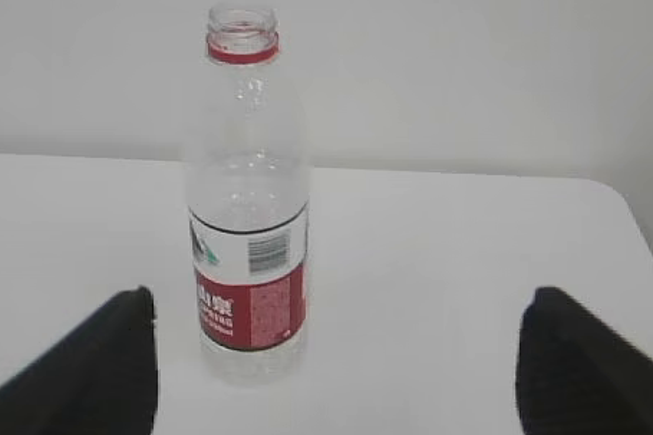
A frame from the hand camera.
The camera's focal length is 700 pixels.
Prompt: What is the projected distance from the fingertips to the bottle near <249, 264> along the approach direction?
A: 7.1 cm B: 20.1 cm C: 12.0 cm
Response: B

Prompt: Left or right of the gripper: the bottle near <249, 264>?
A: right B: left
Response: B

